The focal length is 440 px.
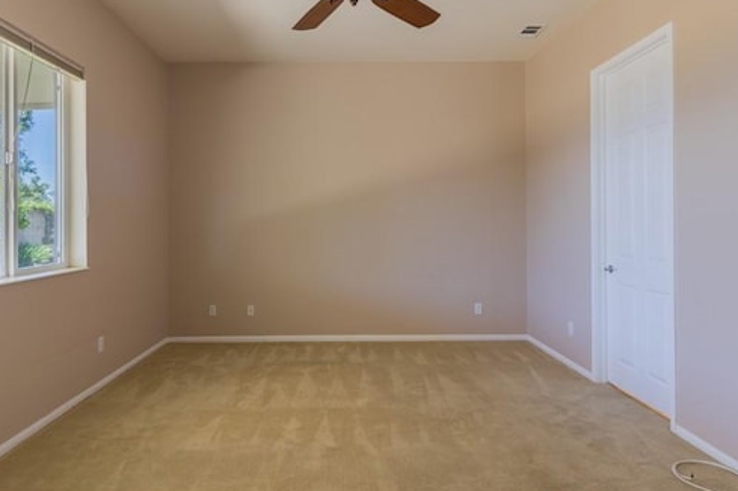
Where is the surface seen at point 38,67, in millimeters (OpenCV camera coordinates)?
(-2061, -1110, 2563)

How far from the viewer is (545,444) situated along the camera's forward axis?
248 cm

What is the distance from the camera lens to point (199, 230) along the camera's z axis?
4458 mm

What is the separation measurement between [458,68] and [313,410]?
11.9 ft

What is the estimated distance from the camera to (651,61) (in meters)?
2.87

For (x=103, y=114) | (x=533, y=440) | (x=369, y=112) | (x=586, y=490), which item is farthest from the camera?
(x=369, y=112)

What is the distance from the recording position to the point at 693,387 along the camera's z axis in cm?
252

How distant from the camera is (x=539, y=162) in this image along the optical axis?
4.35m

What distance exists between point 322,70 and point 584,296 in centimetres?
325

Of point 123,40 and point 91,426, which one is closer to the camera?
point 91,426

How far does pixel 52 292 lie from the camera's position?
8.55ft

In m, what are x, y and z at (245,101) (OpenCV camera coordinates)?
(-1.30, -1.50, 4.42)

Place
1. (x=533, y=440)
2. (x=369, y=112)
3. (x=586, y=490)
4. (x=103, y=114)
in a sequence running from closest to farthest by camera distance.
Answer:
(x=586, y=490), (x=533, y=440), (x=103, y=114), (x=369, y=112)

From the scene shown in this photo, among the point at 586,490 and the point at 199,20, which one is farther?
the point at 199,20

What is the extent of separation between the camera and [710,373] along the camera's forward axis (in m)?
2.41

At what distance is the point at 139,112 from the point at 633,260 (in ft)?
13.5

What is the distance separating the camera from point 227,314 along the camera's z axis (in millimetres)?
4504

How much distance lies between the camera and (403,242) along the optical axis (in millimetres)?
4609

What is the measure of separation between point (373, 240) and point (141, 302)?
2.29 metres

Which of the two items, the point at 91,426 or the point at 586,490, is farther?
the point at 91,426

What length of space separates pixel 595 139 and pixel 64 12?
381 centimetres

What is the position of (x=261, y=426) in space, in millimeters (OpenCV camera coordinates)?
(-644, 1071, 2610)

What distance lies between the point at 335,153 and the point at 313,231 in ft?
2.79
